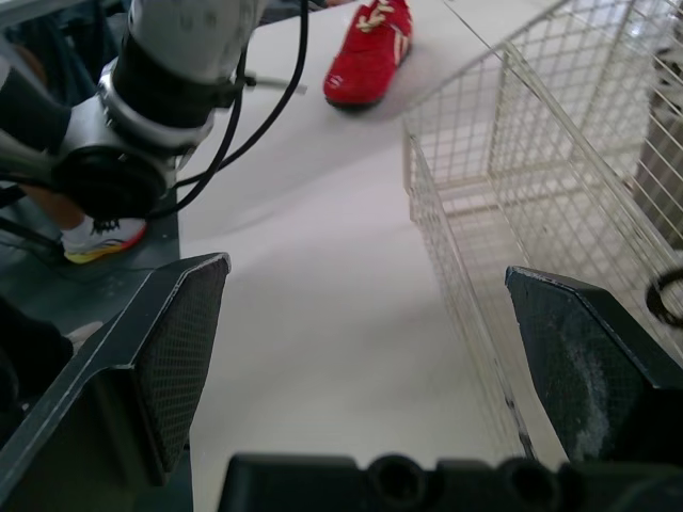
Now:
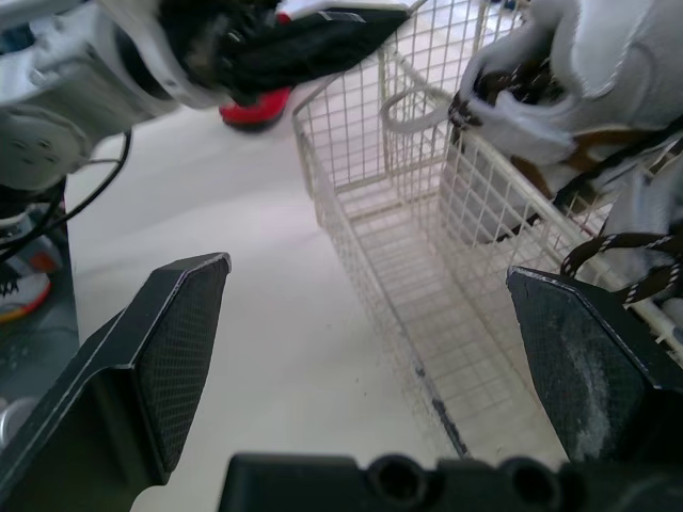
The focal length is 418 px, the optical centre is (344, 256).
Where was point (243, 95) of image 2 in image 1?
moved
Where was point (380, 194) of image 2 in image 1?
[478, 195]
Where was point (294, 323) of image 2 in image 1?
[379, 314]
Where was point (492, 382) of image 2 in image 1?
hidden
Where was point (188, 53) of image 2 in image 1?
moved
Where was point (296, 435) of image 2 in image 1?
[372, 421]
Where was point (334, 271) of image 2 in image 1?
[423, 269]
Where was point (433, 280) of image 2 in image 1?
hidden
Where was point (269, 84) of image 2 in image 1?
moved
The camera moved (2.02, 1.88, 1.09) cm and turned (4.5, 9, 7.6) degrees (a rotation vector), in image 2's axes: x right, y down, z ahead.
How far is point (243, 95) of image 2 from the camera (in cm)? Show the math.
Same point in image 1: it moved, so can't triangulate
Depth by eye ~ 18.8 cm
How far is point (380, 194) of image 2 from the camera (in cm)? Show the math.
Same point in image 1: (478, 195)
Lens distortion: small
With the camera's turn undone = (478, 195) rotated by (-4.5, -9, -7.6) degrees = (401, 218)
Disparity in y = 218 - 194 = 24 px
Pixels from centre = 218 - 256 = -38 px
Depth = (focal length * move down - pixels from centre * move ahead) / disparity = (418 * 1.88 - (-38) * 1.09) / 24 = (785.84 - (-41.42)) / 24 = 827.26 / 24 = 34.5 cm
